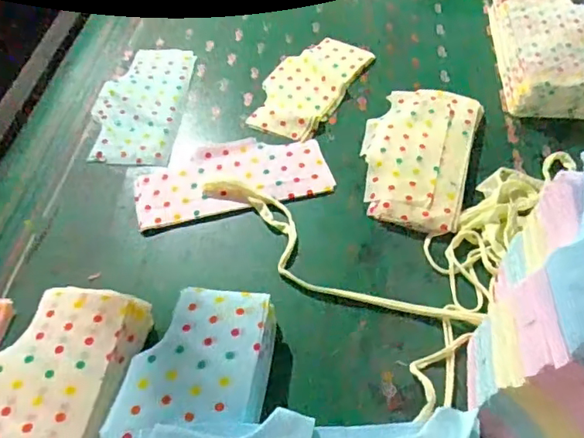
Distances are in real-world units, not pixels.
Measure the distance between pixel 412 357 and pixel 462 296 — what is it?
11.0cm

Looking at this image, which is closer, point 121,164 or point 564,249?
point 564,249

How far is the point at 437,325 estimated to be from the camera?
0.665m

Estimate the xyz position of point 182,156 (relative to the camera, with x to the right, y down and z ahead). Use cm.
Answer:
(-17.4, -10.0, 87.8)

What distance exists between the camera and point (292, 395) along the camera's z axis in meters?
0.627

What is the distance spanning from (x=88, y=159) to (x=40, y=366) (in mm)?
390

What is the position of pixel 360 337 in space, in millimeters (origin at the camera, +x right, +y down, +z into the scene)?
(84, 146, 665)

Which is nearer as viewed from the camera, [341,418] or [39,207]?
[341,418]

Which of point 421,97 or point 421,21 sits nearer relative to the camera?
point 421,97

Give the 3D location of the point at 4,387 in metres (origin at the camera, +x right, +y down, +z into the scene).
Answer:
(-0.303, 0.178, 0.592)

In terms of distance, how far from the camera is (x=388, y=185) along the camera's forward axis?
0.789 meters

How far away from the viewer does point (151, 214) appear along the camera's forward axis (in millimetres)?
813

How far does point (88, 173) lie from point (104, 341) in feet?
1.139

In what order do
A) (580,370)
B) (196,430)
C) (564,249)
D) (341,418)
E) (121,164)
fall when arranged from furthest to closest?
(121,164) → (341,418) → (196,430) → (564,249) → (580,370)

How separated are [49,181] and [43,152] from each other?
78mm

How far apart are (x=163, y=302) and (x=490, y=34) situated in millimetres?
809

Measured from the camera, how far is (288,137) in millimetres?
896

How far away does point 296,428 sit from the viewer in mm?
558

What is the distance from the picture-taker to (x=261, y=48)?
1069mm

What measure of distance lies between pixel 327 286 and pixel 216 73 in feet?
1.684

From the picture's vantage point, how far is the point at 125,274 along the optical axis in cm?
75.4

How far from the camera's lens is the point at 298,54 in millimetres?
1034

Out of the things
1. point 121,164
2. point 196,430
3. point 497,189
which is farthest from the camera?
point 121,164
